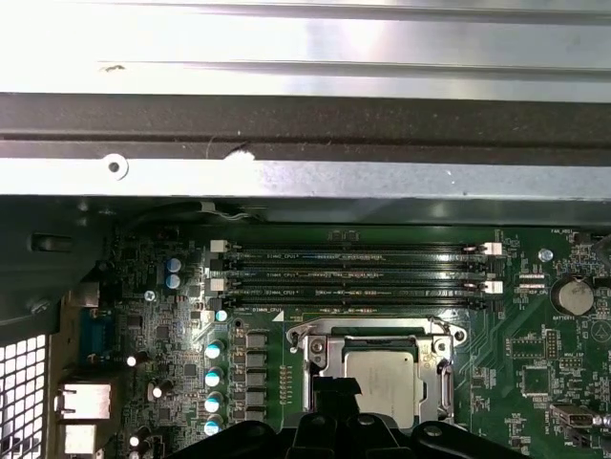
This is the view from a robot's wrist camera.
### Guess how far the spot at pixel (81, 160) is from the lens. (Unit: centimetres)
about 6.8 cm

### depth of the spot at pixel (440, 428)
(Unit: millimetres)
about 104 mm

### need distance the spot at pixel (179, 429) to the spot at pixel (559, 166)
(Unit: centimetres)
about 21.9 cm

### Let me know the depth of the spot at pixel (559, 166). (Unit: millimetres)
about 70 mm

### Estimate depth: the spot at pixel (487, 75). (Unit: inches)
about 9.6 in

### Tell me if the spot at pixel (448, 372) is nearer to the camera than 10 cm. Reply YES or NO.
NO

